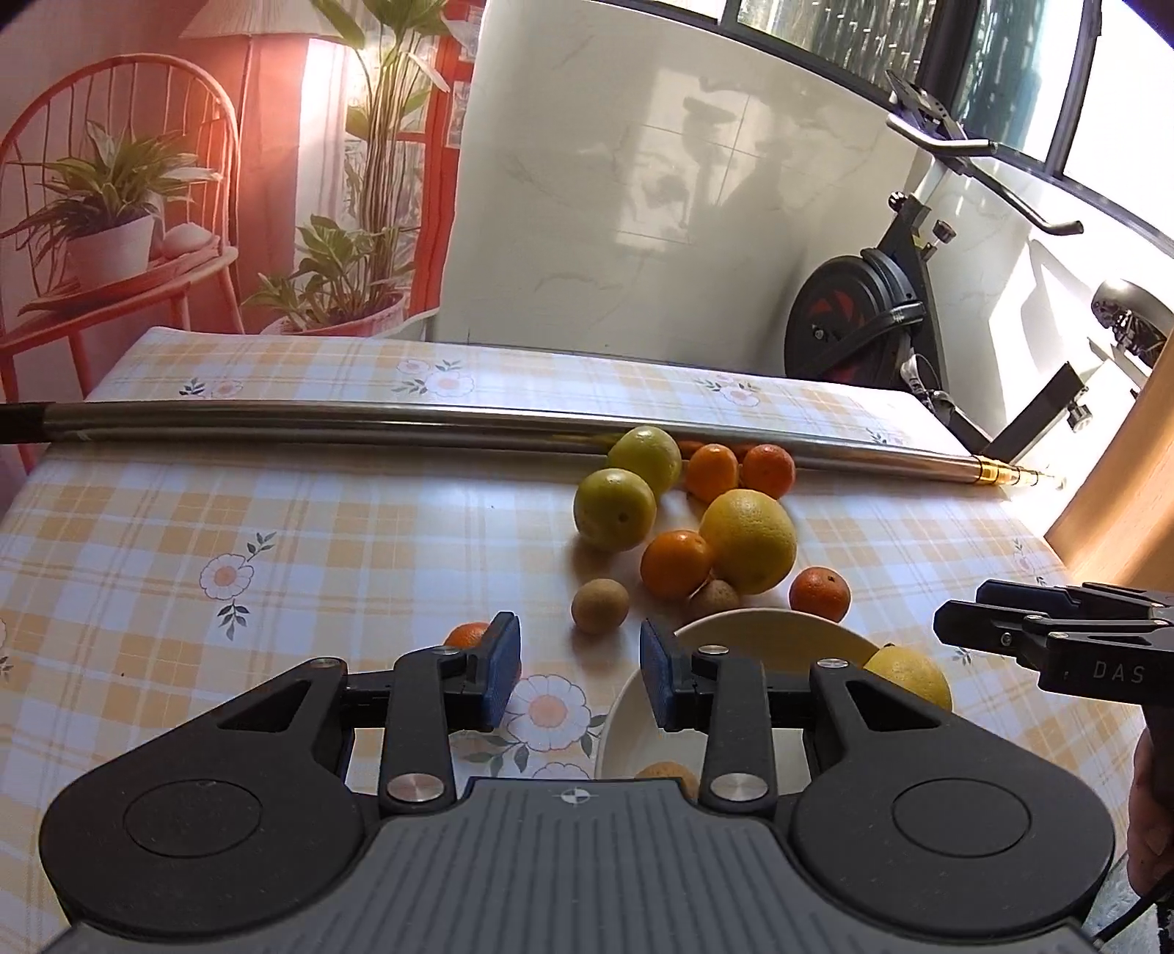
Q: If the long metal tube were in the middle of the frame, which direction, left or right, would the camera turn to put the small round fruit at (x=613, y=501) there instead?
A: Right
Q: Hauling the long metal tube over to the small round fruit at (x=613, y=501), which side of the long metal tube is the leading side, right or left?
A: Right
Q: To find the white plate at (x=789, y=641) in a copy of this photo rotated 180 degrees, should you look on the left or right?
A: Left
Q: Which side of the white plate at (x=789, y=641) do I nudge, right or left, so it ends up farther from the middle of the image?
A: Left
